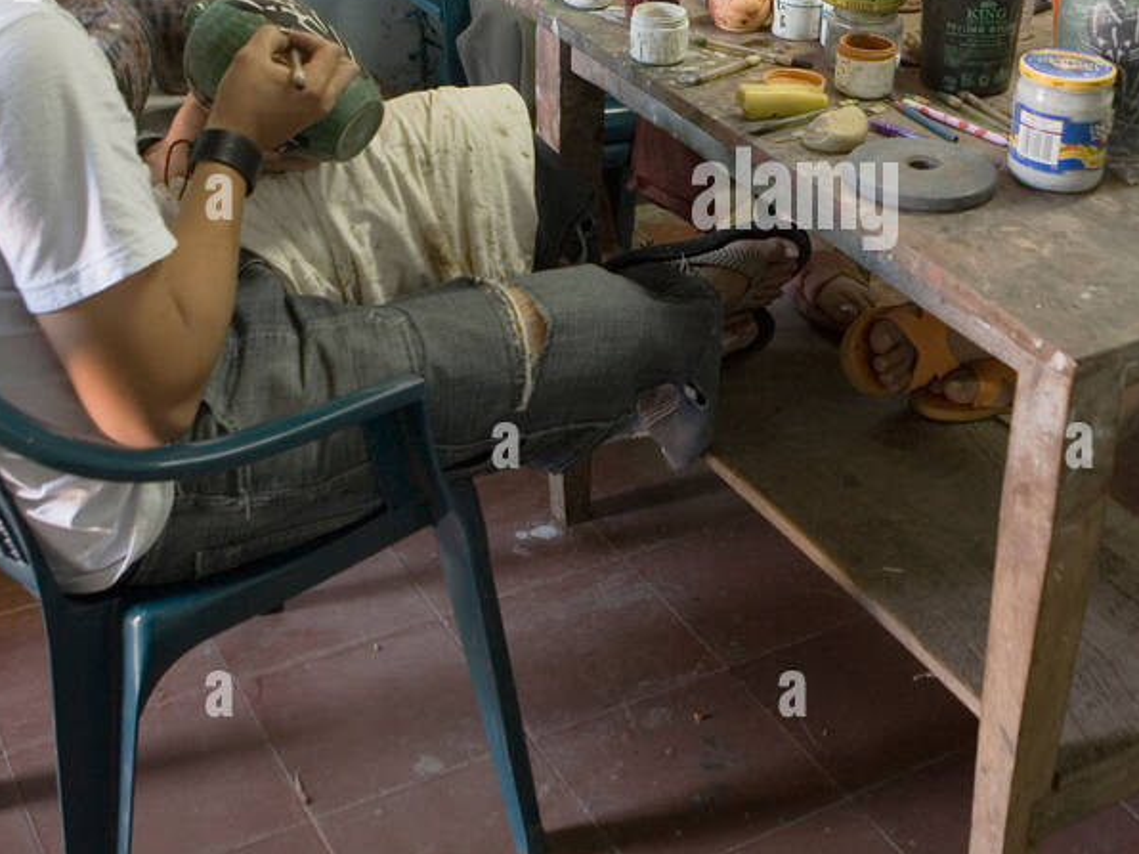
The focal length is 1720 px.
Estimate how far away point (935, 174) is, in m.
1.872
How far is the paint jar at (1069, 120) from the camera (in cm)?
186.1
